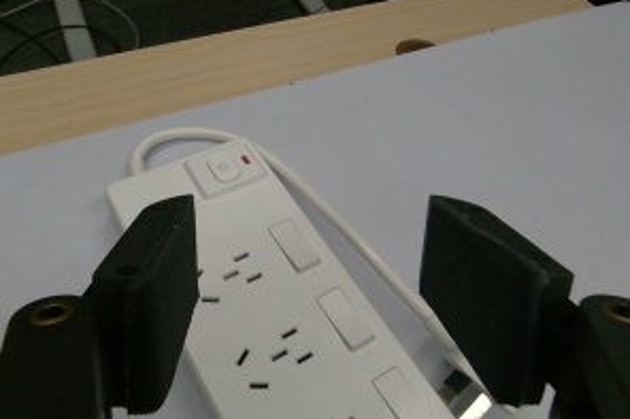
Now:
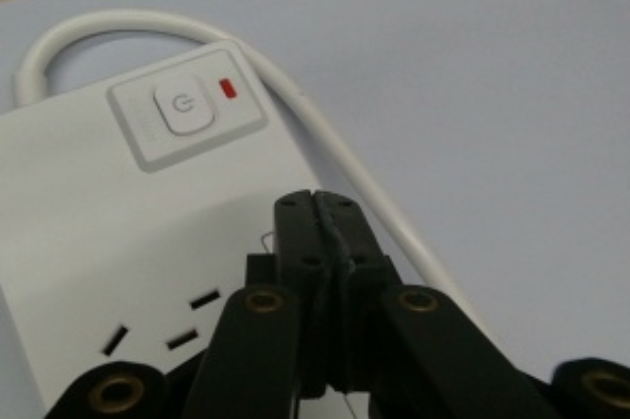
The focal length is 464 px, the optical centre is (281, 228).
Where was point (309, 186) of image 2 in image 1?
[291, 204]
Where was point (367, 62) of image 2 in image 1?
[321, 148]
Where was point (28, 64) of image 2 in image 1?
[135, 156]
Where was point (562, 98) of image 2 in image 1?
[439, 162]
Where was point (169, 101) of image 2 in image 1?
[216, 166]
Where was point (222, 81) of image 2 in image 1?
[242, 156]
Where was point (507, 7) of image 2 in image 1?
[402, 115]
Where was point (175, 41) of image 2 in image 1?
[211, 142]
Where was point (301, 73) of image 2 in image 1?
[283, 155]
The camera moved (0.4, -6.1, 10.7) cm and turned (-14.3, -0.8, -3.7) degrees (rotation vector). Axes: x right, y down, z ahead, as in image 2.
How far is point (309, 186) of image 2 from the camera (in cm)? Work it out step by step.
In image 1: (291, 204)
Lens distortion: small
Without the rotation = (291, 204) rotated by (14.3, 0.8, 3.7) degrees = (304, 85)
Parallax in y = 85 - 186 = -101 px
Pixels from centre = 85 - 228 = -143 px
Depth = (focal length × move down - pixels from centre × move ahead) / parallax = (464 × (-6.1) - (-143) × 10.7) / (-101) = (-2830.4 - (-1530.1)) / (-101) = -1300.3 / (-101) = 12.9 cm
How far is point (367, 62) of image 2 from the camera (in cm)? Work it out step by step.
In image 1: (321, 148)
Lens distortion: small
Without the rotation = (321, 148) rotated by (14.3, 0.8, 3.7) degrees = (340, 24)
Parallax in y = 24 - 62 = -38 px
Pixels from centre = 24 - 228 = -204 px
Depth = (focal length × move down - pixels from centre × move ahead) / parallax = (464 × (-6.1) - (-204) × 10.7) / (-38) = (-2830.4 - (-2182.8)) / (-38) = -647.6 / (-38) = 17.0 cm
